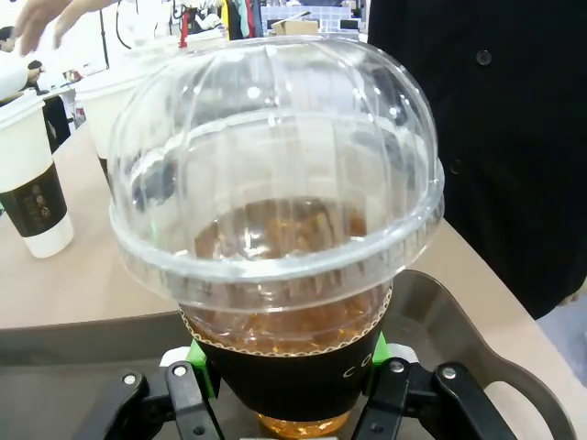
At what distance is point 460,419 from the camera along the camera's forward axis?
0.075 meters

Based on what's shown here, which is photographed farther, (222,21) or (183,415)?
(222,21)

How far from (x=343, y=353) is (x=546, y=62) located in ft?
1.080

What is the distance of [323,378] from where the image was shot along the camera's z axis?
0.092m

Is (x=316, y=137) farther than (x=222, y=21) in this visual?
No

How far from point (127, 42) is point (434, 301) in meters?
2.618

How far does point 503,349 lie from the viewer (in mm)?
197

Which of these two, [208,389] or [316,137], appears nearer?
[316,137]

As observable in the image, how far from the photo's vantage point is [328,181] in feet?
0.244

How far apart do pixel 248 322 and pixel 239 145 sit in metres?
0.042

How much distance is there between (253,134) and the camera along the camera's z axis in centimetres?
7.3

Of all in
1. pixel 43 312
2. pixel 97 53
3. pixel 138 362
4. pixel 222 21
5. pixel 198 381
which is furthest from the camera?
pixel 222 21

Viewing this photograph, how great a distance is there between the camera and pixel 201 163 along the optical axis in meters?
0.074

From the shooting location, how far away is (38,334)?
0.182 metres

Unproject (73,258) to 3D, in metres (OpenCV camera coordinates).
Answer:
(-0.229, 0.030, 0.292)

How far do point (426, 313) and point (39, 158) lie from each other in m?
0.366

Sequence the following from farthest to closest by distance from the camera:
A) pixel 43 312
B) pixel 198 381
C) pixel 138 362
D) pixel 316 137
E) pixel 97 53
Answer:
1. pixel 97 53
2. pixel 43 312
3. pixel 138 362
4. pixel 198 381
5. pixel 316 137

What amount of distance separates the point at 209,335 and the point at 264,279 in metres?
0.035

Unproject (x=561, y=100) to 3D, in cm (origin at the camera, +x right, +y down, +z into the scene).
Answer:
(25.8, -12.4, 22.9)

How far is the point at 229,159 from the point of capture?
0.074 meters

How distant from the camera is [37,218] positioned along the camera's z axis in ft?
0.875

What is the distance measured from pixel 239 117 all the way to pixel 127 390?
0.085 m

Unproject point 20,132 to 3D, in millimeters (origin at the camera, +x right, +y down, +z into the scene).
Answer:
(-249, -88, 219)
